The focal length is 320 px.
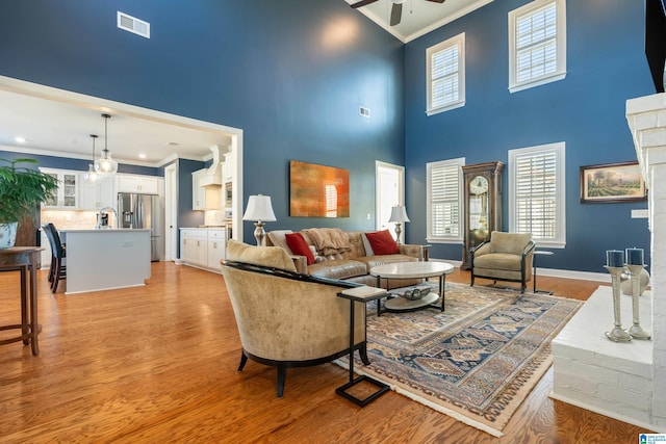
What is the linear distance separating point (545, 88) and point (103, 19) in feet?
21.9

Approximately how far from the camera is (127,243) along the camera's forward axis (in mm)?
4973

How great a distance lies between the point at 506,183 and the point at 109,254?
687 centimetres

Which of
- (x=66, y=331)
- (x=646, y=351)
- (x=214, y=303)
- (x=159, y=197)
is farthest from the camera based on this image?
(x=159, y=197)

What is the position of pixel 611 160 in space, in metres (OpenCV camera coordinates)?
(4.31, -0.95, 4.91)

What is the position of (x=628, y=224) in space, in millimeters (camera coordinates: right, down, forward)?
(4451, 31, 4781)

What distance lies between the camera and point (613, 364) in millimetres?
1578

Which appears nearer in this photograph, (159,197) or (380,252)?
(380,252)

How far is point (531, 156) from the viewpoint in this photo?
225 inches

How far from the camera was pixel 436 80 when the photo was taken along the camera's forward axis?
716 cm

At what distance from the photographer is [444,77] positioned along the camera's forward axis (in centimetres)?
700

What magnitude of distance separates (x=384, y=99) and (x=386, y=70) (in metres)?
0.70

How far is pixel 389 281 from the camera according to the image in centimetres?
421

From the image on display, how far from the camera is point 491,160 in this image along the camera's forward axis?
6156 millimetres

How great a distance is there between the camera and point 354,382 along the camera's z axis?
1834 mm

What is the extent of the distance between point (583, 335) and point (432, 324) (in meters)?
1.20

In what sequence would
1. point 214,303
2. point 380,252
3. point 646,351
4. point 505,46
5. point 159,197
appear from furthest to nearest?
point 159,197 → point 505,46 → point 380,252 → point 214,303 → point 646,351

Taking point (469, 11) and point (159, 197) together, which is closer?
point (469, 11)

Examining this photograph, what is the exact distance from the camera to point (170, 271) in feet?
21.3

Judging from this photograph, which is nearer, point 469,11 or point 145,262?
point 145,262

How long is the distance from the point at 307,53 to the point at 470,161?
3.80 meters

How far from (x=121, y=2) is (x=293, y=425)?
4786mm

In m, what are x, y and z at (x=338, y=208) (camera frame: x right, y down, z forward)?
(0.11, -0.26, 6.11)
